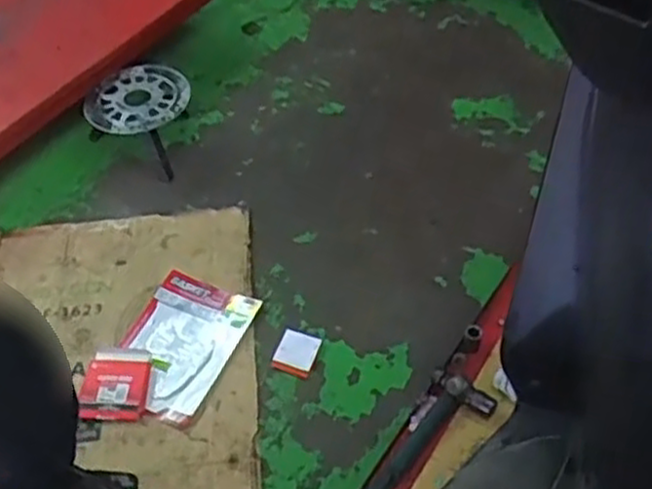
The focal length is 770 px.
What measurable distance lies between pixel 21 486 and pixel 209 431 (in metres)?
0.659

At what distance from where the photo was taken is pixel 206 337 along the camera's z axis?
4.464 ft

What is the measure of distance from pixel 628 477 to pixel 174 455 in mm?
737

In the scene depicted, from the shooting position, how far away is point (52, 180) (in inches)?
64.36

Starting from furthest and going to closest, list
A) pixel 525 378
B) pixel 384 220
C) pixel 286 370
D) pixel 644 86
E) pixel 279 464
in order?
pixel 384 220 > pixel 286 370 > pixel 279 464 > pixel 525 378 > pixel 644 86

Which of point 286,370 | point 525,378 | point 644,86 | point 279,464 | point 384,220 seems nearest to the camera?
point 644,86

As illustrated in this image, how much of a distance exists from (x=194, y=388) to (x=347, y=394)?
26.0cm

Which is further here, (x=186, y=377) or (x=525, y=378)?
(x=186, y=377)

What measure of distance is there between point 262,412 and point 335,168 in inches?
23.54

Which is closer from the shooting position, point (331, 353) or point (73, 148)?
point (331, 353)

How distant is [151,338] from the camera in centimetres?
134.6

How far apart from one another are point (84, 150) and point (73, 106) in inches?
3.80

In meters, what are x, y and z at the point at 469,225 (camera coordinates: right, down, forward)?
(0.298, -0.040, 1.613)

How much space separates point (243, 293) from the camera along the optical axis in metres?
1.419

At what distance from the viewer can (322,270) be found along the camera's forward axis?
1.430m

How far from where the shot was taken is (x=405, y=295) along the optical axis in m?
1.411

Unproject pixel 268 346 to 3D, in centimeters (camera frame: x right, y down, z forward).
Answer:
(-10.2, 18.0, 136.7)

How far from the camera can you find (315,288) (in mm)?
1400

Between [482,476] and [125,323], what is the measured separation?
0.807 metres

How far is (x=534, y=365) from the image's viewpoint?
2.559ft

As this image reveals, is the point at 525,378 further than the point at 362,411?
No

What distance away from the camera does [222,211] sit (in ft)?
5.016

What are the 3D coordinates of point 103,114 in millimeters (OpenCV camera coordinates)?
(-452, -265, 1566)
